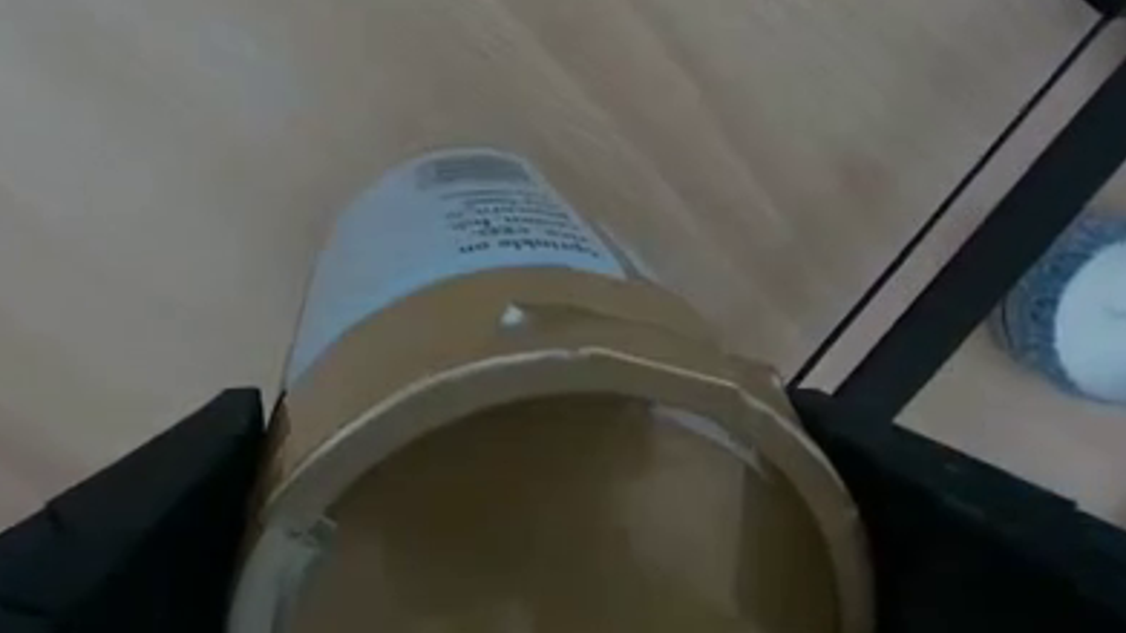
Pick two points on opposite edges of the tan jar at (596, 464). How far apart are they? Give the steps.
Physical size ≈ 4.9 cm
Endpoints: (266, 464), (830, 464)
Size in the image = 830 − 266 = 564 px
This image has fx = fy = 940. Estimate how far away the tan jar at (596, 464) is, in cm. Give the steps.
Depth = focal length × physical size ÷ size in the image = 940 × 4.9 ÷ 564 = 8.2 cm
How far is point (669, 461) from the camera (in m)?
0.082
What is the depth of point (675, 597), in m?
0.084
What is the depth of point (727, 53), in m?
0.183
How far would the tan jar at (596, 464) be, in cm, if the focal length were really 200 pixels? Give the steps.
Depth = focal length × physical size ÷ size in the image = 200 × 4.9 ÷ 564 = 1.7 cm
